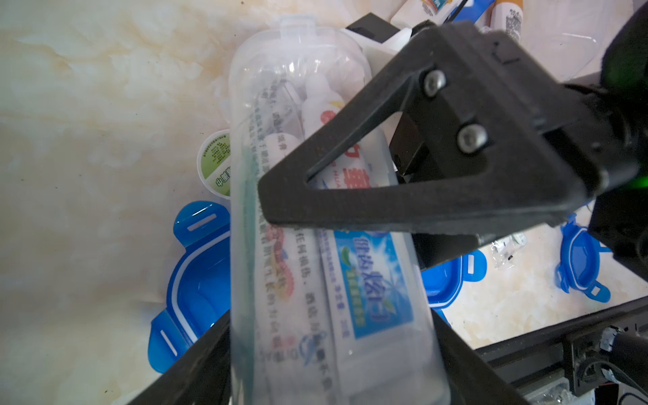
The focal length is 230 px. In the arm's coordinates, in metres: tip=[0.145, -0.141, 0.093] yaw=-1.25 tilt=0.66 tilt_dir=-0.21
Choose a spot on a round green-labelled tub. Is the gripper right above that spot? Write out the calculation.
Round green-labelled tub: at (216, 165)
Going straight down, the gripper lands at: (326, 322)
Gap right in the picture: about -0.051 m
Gap up in the picture: about 0.076 m
Picture right, in the arm's axes = (cos(yaw), sin(yaw)) = (cos(-1.25), sin(-1.25)) = (0.315, -0.949)
Picture up, in the arm's axes = (-sin(yaw), cos(yaw)) = (0.949, 0.315)
Move = gap right * picture right + gap up * picture up = -0.051 * (0.315, -0.949) + 0.076 * (0.949, 0.315) = (0.056, 0.072) m
New position = tip + move = (0.145, -0.141) + (0.056, 0.072) = (0.201, -0.069) m
Distance to move = sqrt(0.056^2 + 0.072^2) = 0.091 m
Lined up (within 0.02 m)? 0.091 >= 0.02, so no
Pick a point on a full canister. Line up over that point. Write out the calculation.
Full canister: at (267, 70)
Going straight down, the gripper lands at: (326, 322)
Gap right in the picture: about -0.025 m
Gap up in the picture: about 0.101 m
Picture right, in the arm's axes = (cos(yaw), sin(yaw)) = (cos(-1.25), sin(-1.25)) = (0.315, -0.949)
Picture up, in the arm's axes = (-sin(yaw), cos(yaw)) = (0.949, 0.315)
Move = gap right * picture right + gap up * picture up = -0.025 * (0.315, -0.949) + 0.101 * (0.949, 0.315) = (0.088, 0.056) m
New position = tip + move = (0.145, -0.141) + (0.088, 0.056) = (0.233, -0.085) m
Distance to move = sqrt(0.088^2 + 0.056^2) = 0.104 m
Lined up before the move (within 0.02 m)? 0.104 >= 0.02, so no
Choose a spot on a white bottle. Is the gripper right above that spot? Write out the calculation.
White bottle: at (315, 102)
Going straight down, the gripper lands at: (326, 322)
Gap right in the picture: about -0.008 m
Gap up in the picture: about 0.084 m
Picture right, in the arm's axes = (cos(yaw), sin(yaw)) = (cos(-1.25), sin(-1.25)) = (0.315, -0.949)
Picture up, in the arm's axes = (-sin(yaw), cos(yaw)) = (0.949, 0.315)
Move = gap right * picture right + gap up * picture up = -0.008 * (0.315, -0.949) + 0.084 * (0.949, 0.315) = (0.077, 0.034) m
New position = tip + move = (0.145, -0.141) + (0.077, 0.034) = (0.222, -0.107) m
Distance to move = sqrt(0.077^2 + 0.034^2) = 0.084 m
Lined up (within 0.02 m)? 0.084 >= 0.02, so no
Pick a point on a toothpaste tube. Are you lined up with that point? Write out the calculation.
Toothpaste tube: at (371, 281)
Going straight down, the gripper lands at: (326, 322)
Gap right in the picture: about 0.001 m
Gap up in the picture: about 0.024 m
Picture right, in the arm's axes = (cos(yaw), sin(yaw)) = (cos(-1.25), sin(-1.25)) = (0.315, -0.949)
Picture up, in the arm's axes = (-sin(yaw), cos(yaw)) = (0.949, 0.315)
Move = gap right * picture right + gap up * picture up = 0.001 * (0.315, -0.949) + 0.024 * (0.949, 0.315) = (0.023, 0.007) m
New position = tip + move = (0.145, -0.141) + (0.023, 0.007) = (0.168, -0.134) m
Distance to move = sqrt(0.023^2 + 0.007^2) = 0.024 m
Lined up (within 0.02 m)? 0.024 >= 0.02, so no
